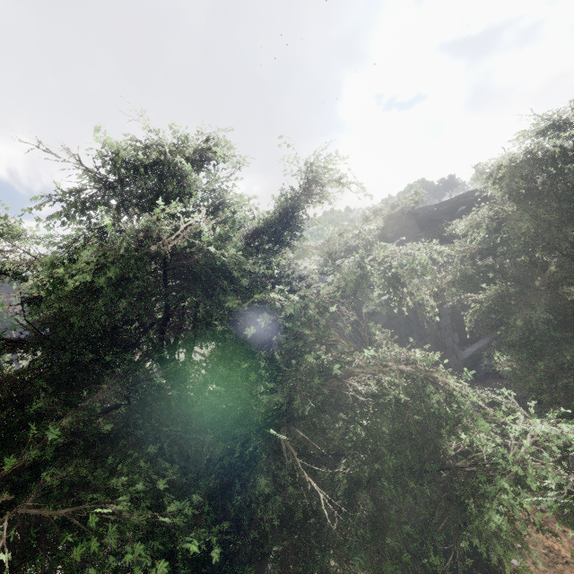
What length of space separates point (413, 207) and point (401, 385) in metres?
23.2

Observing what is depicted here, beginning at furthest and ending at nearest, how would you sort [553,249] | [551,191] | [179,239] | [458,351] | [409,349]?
[458,351] > [409,349] > [553,249] > [551,191] > [179,239]

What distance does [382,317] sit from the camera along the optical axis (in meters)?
10.3

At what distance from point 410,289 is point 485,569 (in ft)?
21.3

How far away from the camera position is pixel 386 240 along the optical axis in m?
21.4

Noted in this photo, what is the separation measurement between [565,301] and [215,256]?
6.01m

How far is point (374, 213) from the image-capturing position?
25.9 m

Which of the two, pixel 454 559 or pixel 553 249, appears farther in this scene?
pixel 553 249

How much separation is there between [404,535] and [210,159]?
5185 millimetres

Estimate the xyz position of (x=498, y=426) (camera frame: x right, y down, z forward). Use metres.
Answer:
(6.91, 4.56, 9.38)

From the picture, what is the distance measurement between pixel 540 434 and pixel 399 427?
1363 millimetres

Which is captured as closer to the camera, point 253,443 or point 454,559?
point 253,443

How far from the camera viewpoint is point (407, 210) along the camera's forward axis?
705 inches

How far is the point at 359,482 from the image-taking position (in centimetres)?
346

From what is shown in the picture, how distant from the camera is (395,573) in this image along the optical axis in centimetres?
237

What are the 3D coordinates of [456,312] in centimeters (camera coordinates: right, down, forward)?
(1000, 151, 1697)

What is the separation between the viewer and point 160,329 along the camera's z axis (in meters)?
4.42

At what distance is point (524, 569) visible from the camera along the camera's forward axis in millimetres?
1921

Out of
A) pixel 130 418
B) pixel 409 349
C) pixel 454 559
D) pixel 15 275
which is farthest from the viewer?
pixel 409 349

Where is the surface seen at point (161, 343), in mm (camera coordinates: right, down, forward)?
(-1906, 854, 4371)

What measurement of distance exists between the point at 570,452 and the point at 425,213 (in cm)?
1627

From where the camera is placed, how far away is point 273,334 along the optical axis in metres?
4.65

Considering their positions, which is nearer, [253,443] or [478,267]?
[253,443]
